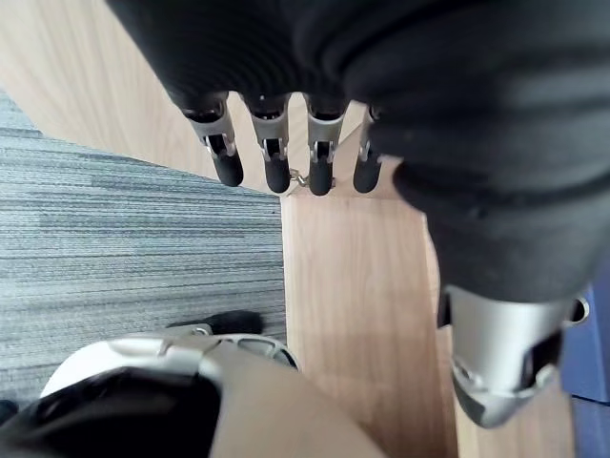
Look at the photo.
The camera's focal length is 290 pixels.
(1) Is the surface at (39, 239) in excess of 100 centimeters from the lens? Return JSON.
Solution: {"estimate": false}
(2) Is the surface at (325, 434) in excess of 27 centimeters from the lens? Return JSON.
Solution: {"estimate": false}
(3) Is the surface at (409, 198) in excess of 10 centimeters from the lens? Return JSON.
Solution: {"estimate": false}
(4) Is the surface at (472, 73) in excess of 6 centimeters from the lens? Return JSON.
Solution: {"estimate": false}
(5) Is the surface at (129, 321) in excess of 81 centimeters from the lens? Return JSON.
Solution: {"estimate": false}
(6) Is the surface at (404, 412) in excess of 31 centimeters from the lens? Return JSON.
Solution: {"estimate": true}
(7) Estimate the camera's range to the surface at (72, 239). [centimeters] Return JSON.
Solution: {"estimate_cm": 51.2}
